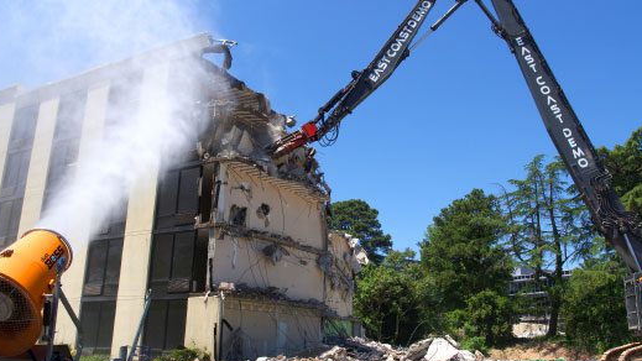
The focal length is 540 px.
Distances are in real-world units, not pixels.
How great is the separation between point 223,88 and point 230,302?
8.93 meters

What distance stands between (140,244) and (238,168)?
17.4 ft

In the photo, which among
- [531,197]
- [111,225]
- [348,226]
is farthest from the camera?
[348,226]

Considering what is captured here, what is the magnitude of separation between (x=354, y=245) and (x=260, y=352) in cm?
1363

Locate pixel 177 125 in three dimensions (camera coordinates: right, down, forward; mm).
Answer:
(-5930, -2258, 22339)

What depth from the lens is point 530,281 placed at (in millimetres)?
40423

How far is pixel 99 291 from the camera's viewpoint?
23185 millimetres

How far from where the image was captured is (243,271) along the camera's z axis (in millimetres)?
22275

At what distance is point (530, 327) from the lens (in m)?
45.1

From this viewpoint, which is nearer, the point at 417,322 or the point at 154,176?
the point at 154,176

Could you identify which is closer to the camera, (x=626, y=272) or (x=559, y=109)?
(x=559, y=109)

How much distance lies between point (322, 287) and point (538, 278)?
18857 millimetres

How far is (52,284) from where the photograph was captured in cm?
735

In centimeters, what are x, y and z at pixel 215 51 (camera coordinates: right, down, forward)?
(-400, -490, 2070)

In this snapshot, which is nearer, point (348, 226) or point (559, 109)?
point (559, 109)

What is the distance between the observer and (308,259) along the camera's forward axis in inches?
1055

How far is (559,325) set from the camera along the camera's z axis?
38520 mm

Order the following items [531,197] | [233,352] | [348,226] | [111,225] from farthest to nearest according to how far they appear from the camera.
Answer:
[348,226] → [531,197] → [111,225] → [233,352]

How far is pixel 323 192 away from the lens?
27.8 meters

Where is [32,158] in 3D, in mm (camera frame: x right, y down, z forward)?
(-14881, -1098, 27829)

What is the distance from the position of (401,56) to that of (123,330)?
1549cm

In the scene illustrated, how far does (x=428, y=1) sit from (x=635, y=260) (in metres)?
10.0

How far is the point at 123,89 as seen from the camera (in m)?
23.9
